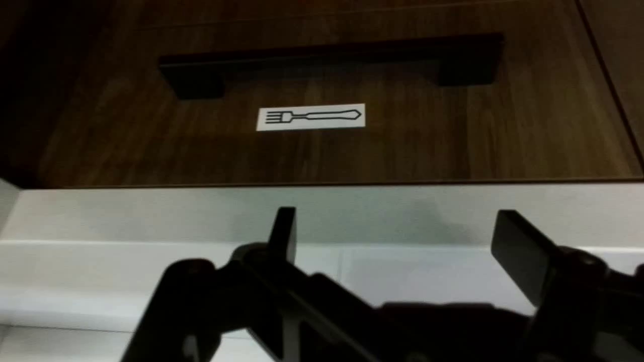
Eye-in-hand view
Is the distance from the camera to the spot at (x=583, y=160) smaller than the distance from the camera to the spot at (x=414, y=93)? Answer: Yep
Compute the depth of the spot at (x=477, y=133) in camera coordinates. Answer: 217 mm
what depth is the black bar handle @ (x=332, y=53) at Answer: 230 mm
Tell me how far into the scene the white fork label @ (x=310, y=117) sits, measured from the camera. Answer: 241 mm
500 mm: is the spot at (x=377, y=86) farther than that from the camera? Answer: Nope
I'm trying to tell which is farther from the camera, the spot at (x=419, y=23) or the spot at (x=512, y=239). Answer: The spot at (x=419, y=23)
Is the spot at (x=272, y=67) more distant from the camera than 500 mm? Answer: Nope
